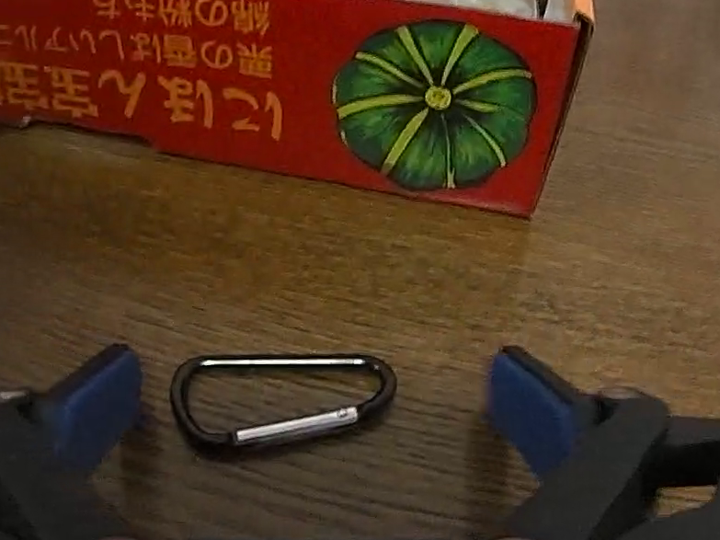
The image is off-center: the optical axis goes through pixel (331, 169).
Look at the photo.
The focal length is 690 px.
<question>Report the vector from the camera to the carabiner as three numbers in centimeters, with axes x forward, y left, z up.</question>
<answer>[15.7, -0.6, -5.3]</answer>
